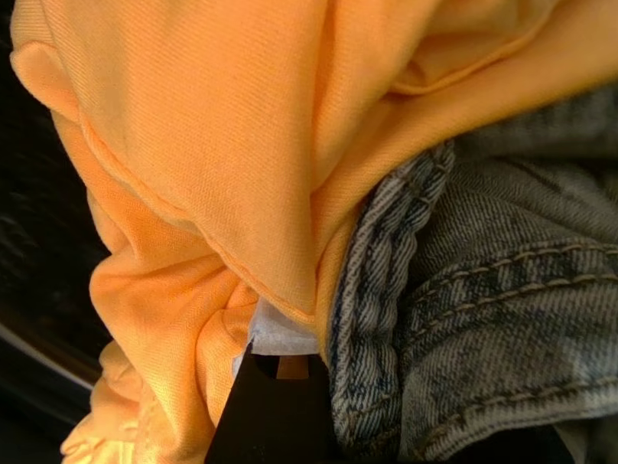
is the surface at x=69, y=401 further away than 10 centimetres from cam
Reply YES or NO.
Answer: YES
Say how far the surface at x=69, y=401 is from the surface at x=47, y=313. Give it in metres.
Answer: about 0.05 metres
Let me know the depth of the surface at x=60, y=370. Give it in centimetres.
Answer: about 25 centimetres
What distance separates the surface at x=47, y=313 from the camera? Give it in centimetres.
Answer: about 26 centimetres
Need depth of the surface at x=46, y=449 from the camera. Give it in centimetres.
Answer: about 23 centimetres
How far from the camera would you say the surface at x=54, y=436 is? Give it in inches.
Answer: about 9 inches
